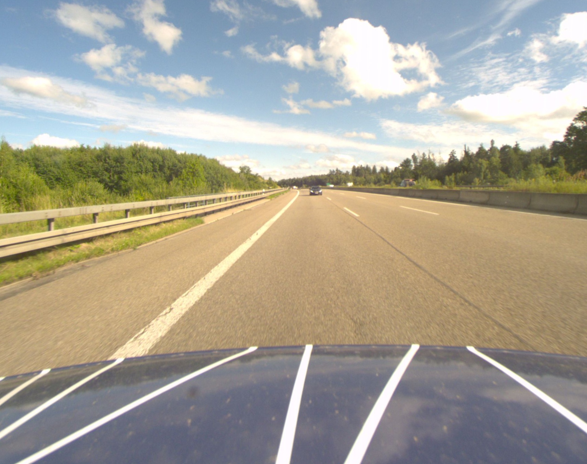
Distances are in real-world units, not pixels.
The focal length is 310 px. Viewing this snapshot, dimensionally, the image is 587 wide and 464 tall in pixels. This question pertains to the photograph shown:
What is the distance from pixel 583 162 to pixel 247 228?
3864 inches

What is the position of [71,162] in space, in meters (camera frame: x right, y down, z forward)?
(-50.59, -16.19, 73.34)

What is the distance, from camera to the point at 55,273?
262 inches

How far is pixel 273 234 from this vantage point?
10796mm

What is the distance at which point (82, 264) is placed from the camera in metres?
7.27

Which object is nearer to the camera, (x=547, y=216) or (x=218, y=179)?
(x=547, y=216)

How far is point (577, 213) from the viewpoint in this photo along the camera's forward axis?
38.9ft

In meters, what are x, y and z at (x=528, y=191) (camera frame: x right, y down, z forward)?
(12.02, -2.06, 15.28)

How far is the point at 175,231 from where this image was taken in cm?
1132

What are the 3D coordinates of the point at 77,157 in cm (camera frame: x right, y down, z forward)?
(-4953, -1735, 7350)

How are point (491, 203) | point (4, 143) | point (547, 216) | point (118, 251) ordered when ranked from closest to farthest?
point (118, 251), point (547, 216), point (491, 203), point (4, 143)

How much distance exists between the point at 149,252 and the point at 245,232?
12.0 feet

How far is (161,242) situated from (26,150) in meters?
85.5

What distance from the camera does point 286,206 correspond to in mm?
24880

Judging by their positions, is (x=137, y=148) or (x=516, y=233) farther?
(x=137, y=148)

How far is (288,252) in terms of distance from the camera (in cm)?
797

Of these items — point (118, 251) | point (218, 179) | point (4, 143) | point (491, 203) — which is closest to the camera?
point (118, 251)

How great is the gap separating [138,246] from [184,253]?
141cm

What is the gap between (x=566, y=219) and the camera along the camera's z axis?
37.2 ft

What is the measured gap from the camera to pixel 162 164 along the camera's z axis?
78527 millimetres

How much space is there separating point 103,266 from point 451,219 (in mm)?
12066

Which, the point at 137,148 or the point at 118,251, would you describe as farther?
the point at 137,148

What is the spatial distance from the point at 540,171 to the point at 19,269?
61.3m
